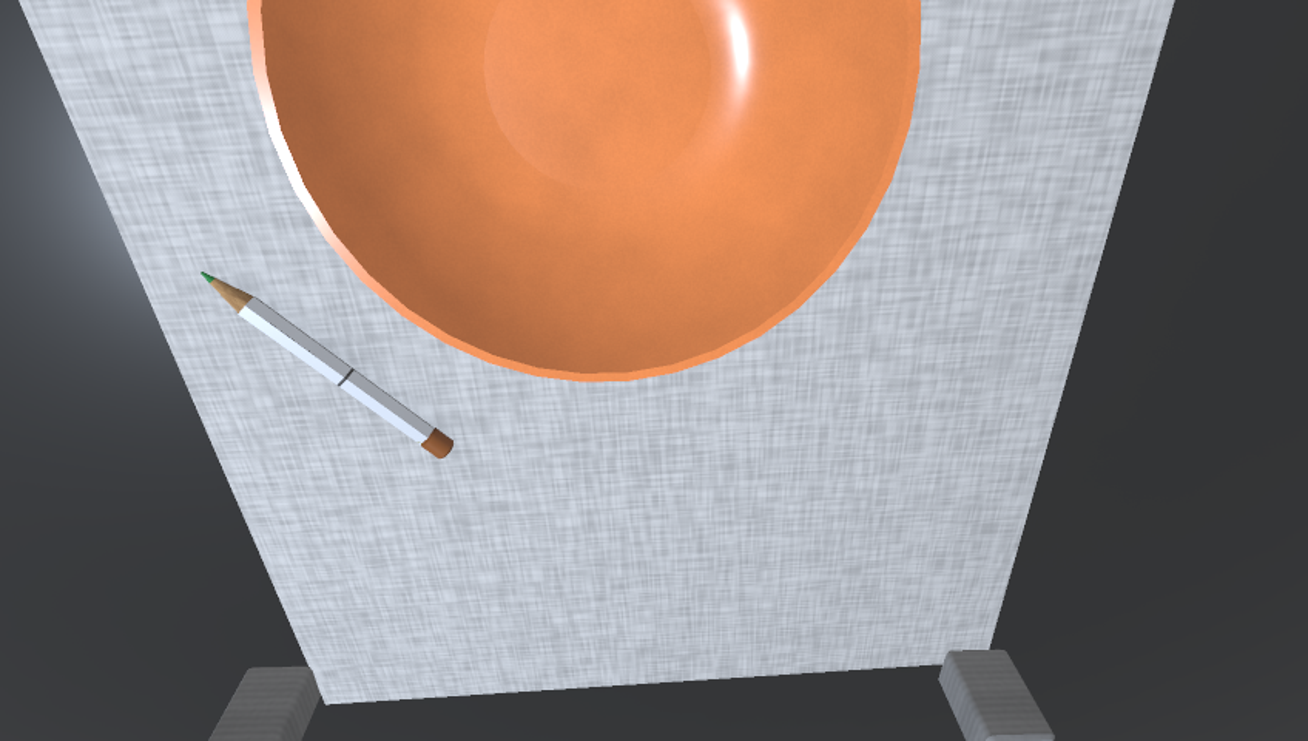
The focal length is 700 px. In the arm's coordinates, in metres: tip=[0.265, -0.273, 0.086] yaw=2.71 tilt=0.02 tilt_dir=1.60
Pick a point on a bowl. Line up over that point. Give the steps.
Bowl: pixel (589, 162)
Where the gripper would land: (626, 304)
Offset right in the picture: about -0.010 m
Offset up in the picture: about 0.039 m
Picture right, in the arm's axes = (cos(yaw), sin(yaw)) = (cos(2.71), sin(2.71)) = (-0.908, 0.418)
Picture up, in the arm's axes = (-sin(yaw), cos(yaw)) = (-0.418, -0.908)
Move = offset right * picture right + offset up * picture up = -0.010 * (-0.908, 0.418) + 0.039 * (-0.418, -0.908) = (-0.007, -0.040) m
Goal = tip + move = (0.265, -0.273) + (-0.007, -0.040) = (0.258, -0.313) m
Distance to move = sqrt((-0.007)^2 + (-0.040)^2) = 0.041 m
Already lined up (within 0.02 m)? 0.041 >= 0.02, so no
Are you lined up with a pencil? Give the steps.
Pencil: pixel (333, 368)
Where the gripper would land: (626, 304)
Offset right in the picture: about -0.104 m
Offset up in the picture: about -0.030 m
Picture right, in the arm's axes = (cos(yaw), sin(yaw)) = (cos(2.71), sin(2.71)) = (-0.908, 0.418)
Picture up, in the arm's axes = (-sin(yaw), cos(yaw)) = (-0.418, -0.908)
Move = offset right * picture right + offset up * picture up = -0.104 * (-0.908, 0.418) + (-0.030) * (-0.418, -0.908) = (0.107, -0.016) m
Goal = tip + move = (0.265, -0.273) + (0.107, -0.016) = (0.372, -0.289) m
Distance to move = sqrt(0.107^2 + (-0.016)^2) = 0.108 m
Lined up (within 0.02 m)? 0.108 >= 0.02, so no
